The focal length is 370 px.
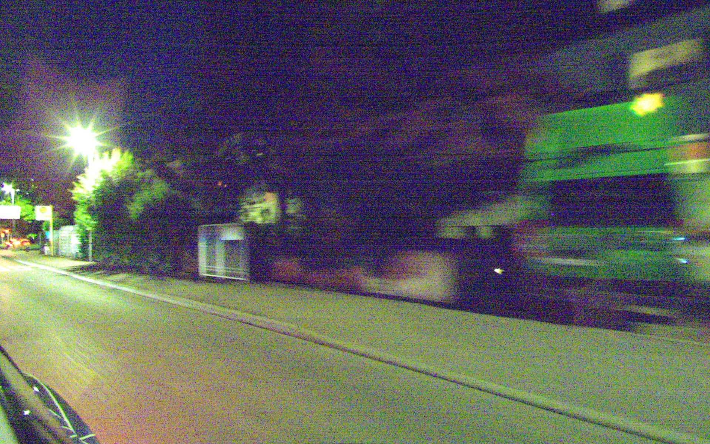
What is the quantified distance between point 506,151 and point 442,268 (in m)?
2.32

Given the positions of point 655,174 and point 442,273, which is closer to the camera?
point 655,174

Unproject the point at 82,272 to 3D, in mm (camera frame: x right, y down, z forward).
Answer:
(-10454, 1980, 14440)

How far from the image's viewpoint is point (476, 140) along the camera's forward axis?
17.8 ft

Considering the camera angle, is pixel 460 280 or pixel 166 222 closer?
pixel 460 280

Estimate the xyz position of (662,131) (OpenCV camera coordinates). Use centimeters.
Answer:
(412, -113, 485)

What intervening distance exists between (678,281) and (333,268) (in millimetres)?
6042

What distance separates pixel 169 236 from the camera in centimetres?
1287

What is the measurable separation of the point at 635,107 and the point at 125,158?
19.6m

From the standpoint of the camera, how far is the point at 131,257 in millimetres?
15144

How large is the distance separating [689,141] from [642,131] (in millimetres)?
506

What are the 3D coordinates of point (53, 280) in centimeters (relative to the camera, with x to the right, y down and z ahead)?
(-1054, 207, 1311)

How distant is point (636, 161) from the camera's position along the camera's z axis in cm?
494

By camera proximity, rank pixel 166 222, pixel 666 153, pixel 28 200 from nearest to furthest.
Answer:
pixel 666 153 → pixel 166 222 → pixel 28 200

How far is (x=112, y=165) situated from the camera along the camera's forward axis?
55.8 feet

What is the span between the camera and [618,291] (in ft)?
16.2

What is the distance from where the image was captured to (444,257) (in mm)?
6793

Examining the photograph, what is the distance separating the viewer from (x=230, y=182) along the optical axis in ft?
36.0

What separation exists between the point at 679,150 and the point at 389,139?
3834 mm

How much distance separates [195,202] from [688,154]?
470 inches

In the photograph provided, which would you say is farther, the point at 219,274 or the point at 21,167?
the point at 21,167

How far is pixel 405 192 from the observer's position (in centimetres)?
720

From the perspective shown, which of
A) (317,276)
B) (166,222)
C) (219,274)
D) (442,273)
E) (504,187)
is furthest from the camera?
(166,222)
